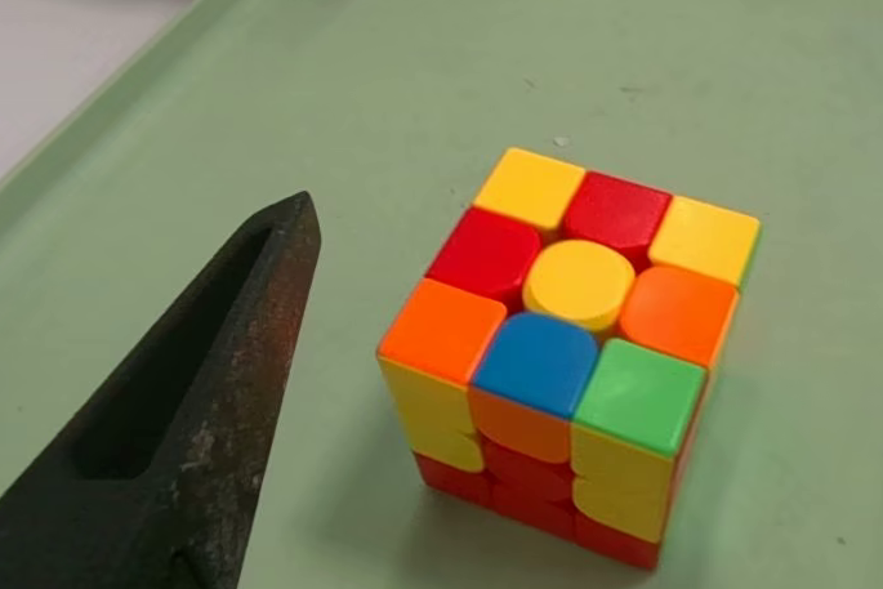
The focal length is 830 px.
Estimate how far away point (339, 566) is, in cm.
17.6
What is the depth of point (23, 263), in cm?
22.7
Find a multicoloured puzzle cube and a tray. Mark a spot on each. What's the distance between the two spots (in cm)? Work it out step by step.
Multicoloured puzzle cube: pixel (570, 352), depth ≈ 14.4 cm
Tray: pixel (383, 43), depth ≈ 28.7 cm
Gap across the image ≈ 10.7 cm
Depth gap = 28.7 - 14.4 = 14.3 cm
Total distance = √(gap across the image² + depth gap²) = √(10.7² + 14.3²) = 17.9 cm
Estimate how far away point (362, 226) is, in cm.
23.6
